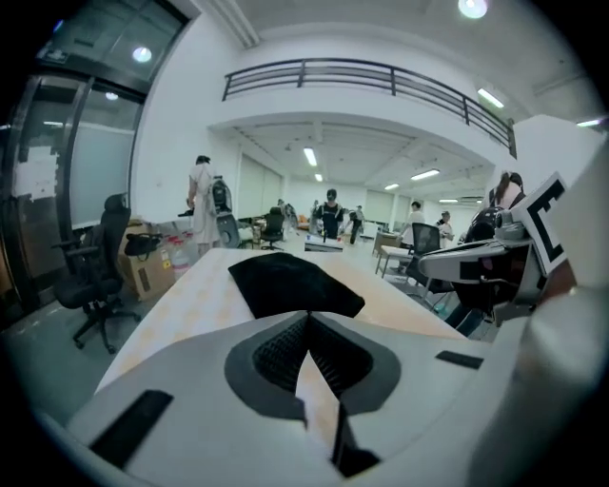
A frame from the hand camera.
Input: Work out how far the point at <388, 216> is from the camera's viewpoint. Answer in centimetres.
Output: Approximately 522.9 cm.
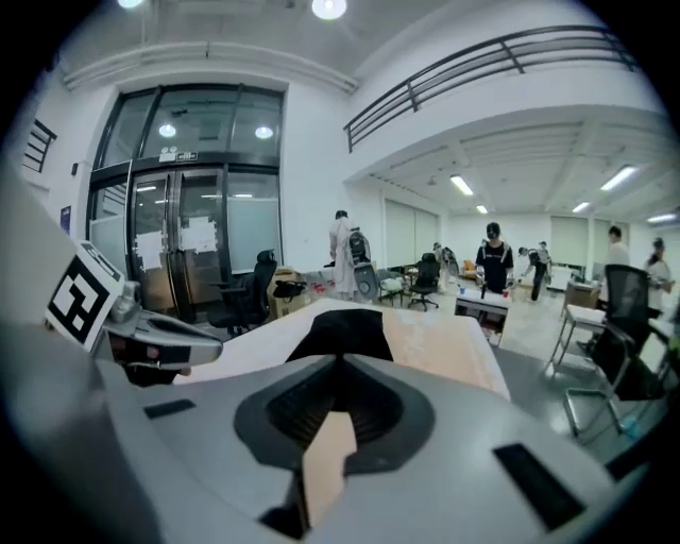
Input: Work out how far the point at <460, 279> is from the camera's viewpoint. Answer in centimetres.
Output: Approximately 510.4 cm.
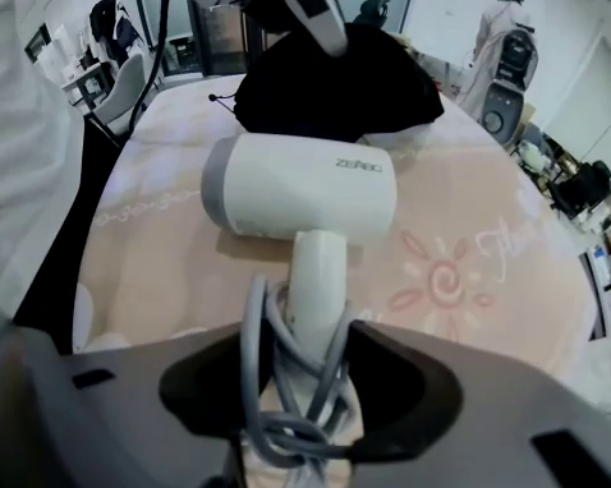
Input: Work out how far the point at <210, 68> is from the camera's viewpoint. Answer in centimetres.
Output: Approximately 201.4 cm.
